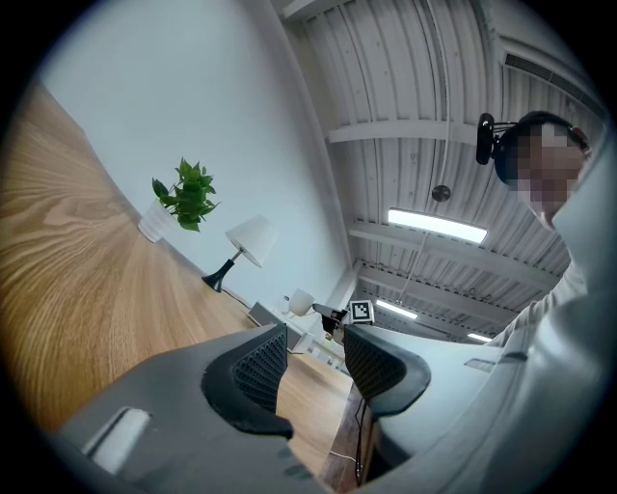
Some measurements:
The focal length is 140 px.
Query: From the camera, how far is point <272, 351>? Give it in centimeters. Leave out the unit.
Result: 8.4
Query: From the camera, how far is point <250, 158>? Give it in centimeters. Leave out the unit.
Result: 110.1
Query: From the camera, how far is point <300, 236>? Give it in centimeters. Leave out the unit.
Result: 185.3
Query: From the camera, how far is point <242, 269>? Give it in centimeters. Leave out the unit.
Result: 132.9
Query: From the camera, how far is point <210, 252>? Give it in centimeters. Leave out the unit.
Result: 105.6
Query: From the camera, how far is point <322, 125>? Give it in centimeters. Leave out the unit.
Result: 153.9
